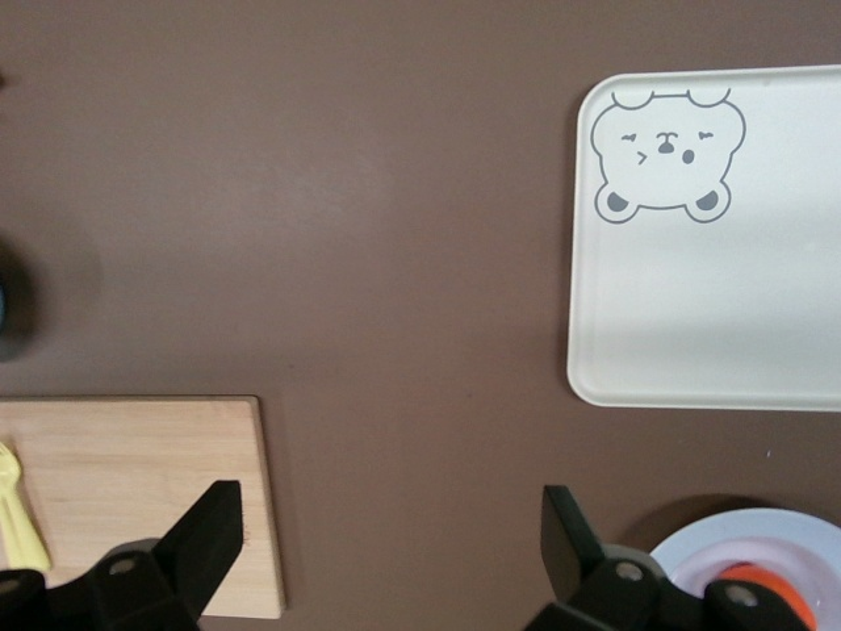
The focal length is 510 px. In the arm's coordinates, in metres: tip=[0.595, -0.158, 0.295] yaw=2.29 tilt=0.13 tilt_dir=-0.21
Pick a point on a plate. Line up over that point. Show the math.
Plate: pixel (704, 301)
Going straight down, the gripper lands at: (448, 335)
Gap right in the picture: about 0.214 m
Gap up in the picture: about 0.028 m
Picture right, in the arm's axes = (cos(yaw), sin(yaw)) = (cos(2.29), sin(2.29)) = (-0.659, 0.752)
Picture up, in the arm's axes = (-sin(yaw), cos(yaw)) = (-0.752, -0.659)
Move = gap right * picture right + gap up * picture up = 0.214 * (-0.659, 0.752) + 0.028 * (-0.752, -0.659) = (-0.162, 0.142) m
Goal = tip + move = (0.595, -0.158) + (-0.162, 0.142) = (0.433, -0.016) m
Length of the move = sqrt((-0.162)^2 + 0.142^2) = 0.215 m
Already lined up (within 0.02 m)? 0.215 >= 0.02, so no
